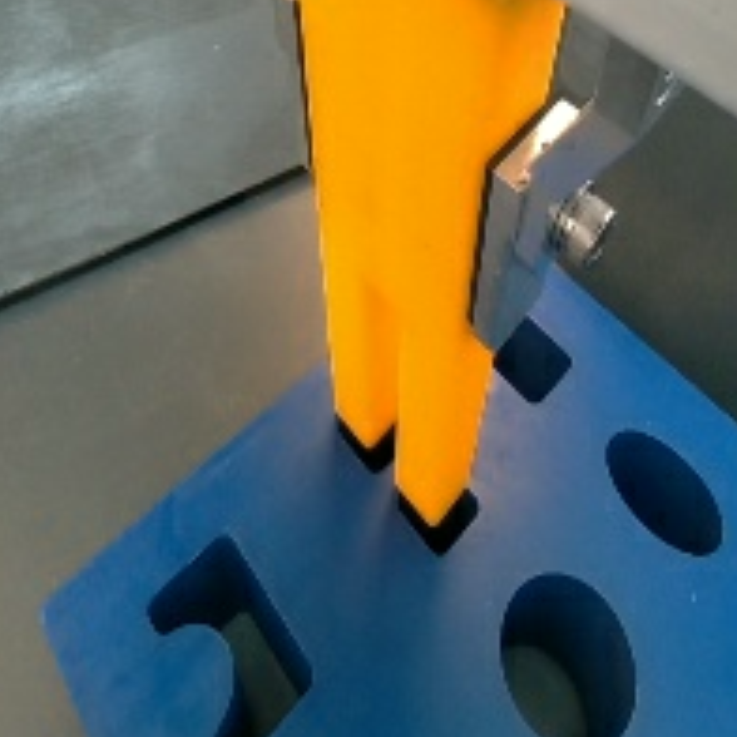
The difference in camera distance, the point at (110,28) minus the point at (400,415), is 5.4 inches.
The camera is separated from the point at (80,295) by 12.7 inches.
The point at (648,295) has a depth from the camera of 12.0 inches.
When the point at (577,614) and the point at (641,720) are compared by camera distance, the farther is the point at (577,614).
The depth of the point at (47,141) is 12.6 inches.
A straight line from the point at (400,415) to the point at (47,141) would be 9.7 inches long.
